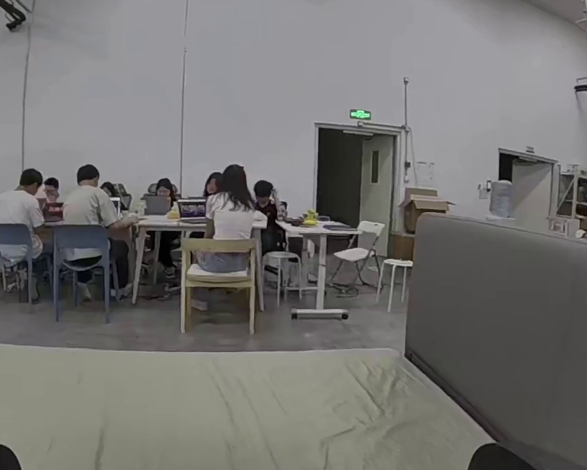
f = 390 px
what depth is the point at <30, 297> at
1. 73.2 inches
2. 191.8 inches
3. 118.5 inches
3
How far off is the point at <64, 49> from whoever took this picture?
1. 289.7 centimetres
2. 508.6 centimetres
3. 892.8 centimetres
2
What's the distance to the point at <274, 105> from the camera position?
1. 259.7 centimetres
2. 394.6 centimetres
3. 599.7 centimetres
3
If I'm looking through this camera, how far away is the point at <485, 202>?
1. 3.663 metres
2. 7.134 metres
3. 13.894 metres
2
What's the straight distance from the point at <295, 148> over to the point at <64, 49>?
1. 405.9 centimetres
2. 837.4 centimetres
1
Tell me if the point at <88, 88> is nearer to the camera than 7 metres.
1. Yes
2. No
1
